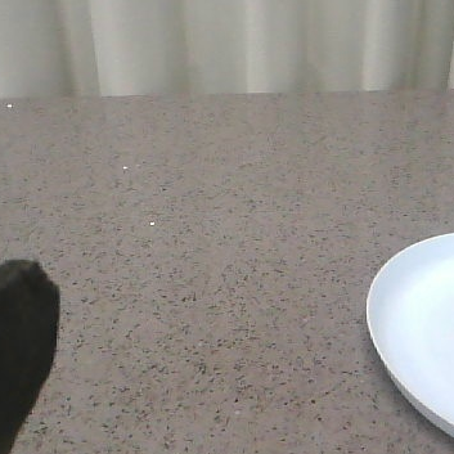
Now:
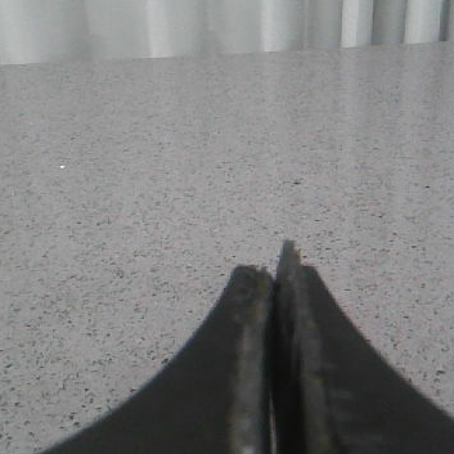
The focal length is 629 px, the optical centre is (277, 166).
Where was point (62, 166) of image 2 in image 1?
[152, 223]
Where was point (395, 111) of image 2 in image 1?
out of view
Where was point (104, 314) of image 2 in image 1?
[183, 421]
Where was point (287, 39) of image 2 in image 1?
[390, 77]
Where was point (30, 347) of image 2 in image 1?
out of view
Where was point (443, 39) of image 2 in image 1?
out of view
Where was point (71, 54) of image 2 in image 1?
[168, 86]
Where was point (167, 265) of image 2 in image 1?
[252, 362]
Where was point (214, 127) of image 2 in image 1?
[308, 184]
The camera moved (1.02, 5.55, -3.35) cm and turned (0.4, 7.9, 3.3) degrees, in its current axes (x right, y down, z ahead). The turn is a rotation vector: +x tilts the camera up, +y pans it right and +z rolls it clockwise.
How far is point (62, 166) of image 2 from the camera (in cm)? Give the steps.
In image 1: (152, 223)
Lens distortion: small
With the camera's turn undone = (152, 223) rotated by (-0.4, -7.9, -3.3) degrees = (62, 240)
Shift in y = 240 - 166 = 74 px
Pixels from centre = 240 - 166 = 74 px
Depth = (focal length * move down - pixels from centre * move ahead) / shift = (629 * 5.55 - 74 * (-3.35)) / 74 = (3490.95 - (-247.9)) / 74 = 3738.85 / 74 = 50.5 cm
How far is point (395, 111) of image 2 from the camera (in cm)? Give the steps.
In image 1: out of view, so can't triangulate
Estimated depth ~ 60.9 cm
